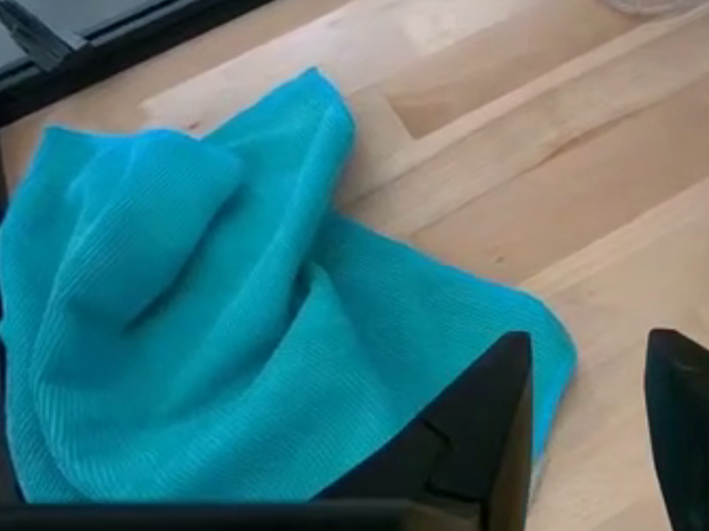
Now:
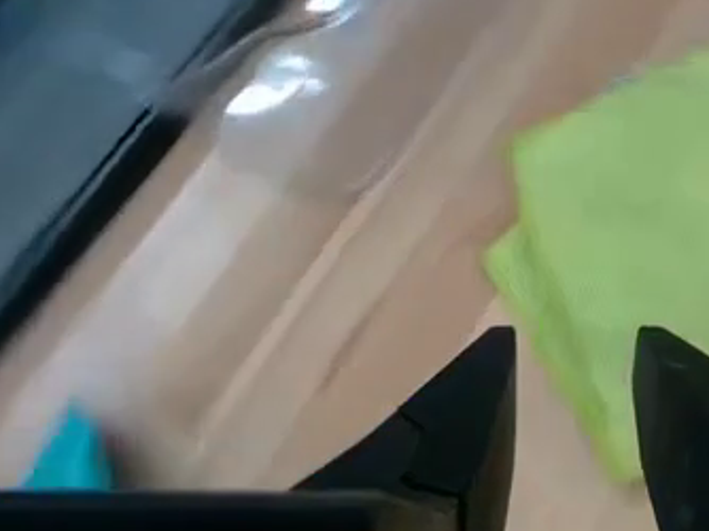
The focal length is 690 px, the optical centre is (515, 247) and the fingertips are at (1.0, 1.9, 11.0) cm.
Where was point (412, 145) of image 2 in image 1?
out of view
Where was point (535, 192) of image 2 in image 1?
out of view
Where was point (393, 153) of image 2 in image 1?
out of view
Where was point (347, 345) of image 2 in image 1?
[586, 134]
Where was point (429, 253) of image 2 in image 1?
[696, 96]
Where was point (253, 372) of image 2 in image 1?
[489, 116]
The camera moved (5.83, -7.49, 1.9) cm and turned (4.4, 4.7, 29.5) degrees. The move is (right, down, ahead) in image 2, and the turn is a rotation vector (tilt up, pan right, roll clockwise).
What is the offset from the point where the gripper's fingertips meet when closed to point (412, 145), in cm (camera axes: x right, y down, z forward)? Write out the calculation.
Match in image 1: out of view, so can't triangulate
Estimated depth ≈ 34.5 cm
Right of the camera = (x - centre x) * depth / focal length = (412 - 515) * 34.5 / 690 = -5.2 cm
Down from the camera = (y - centre y) * depth / focal length = (145 - 247) * 34.5 / 690 = -5.1 cm
Offset = (right, down, depth) - fingertips = (-5.2, -5.1, 34.5) - (1.0, 1.9, 11.0) = (-6.2, -7.0, 23.5) cm
Between the fingers? no
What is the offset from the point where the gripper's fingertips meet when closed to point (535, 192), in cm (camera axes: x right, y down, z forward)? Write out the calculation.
Match in image 1: out of view, so can't triangulate
Estimated depth ≈ 30.0 cm
Right of the camera = (x - centre x) * depth / focal length = (535 - 515) * 30.0 / 690 = 0.9 cm
Down from the camera = (y - centre y) * depth / focal length = (192 - 247) * 30.0 / 690 = -2.4 cm
Offset = (right, down, depth) - fingertips = (0.9, -2.4, 30.0) - (1.0, 1.9, 11.0) = (-0.1, -4.3, 19.0) cm
Between the fingers? no
